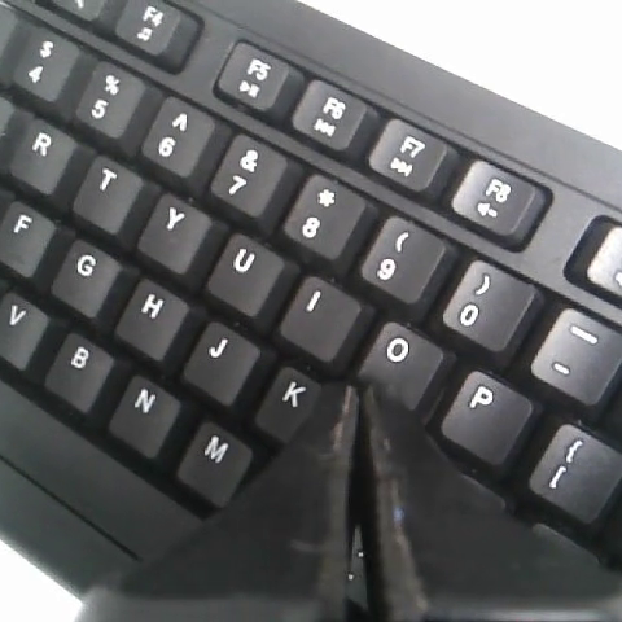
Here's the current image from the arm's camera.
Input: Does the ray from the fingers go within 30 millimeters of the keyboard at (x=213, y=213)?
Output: Nope
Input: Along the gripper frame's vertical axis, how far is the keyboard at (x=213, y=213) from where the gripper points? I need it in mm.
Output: Go 39 millimeters up.
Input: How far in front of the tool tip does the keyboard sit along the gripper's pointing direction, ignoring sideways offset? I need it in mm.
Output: 39 millimeters ahead.
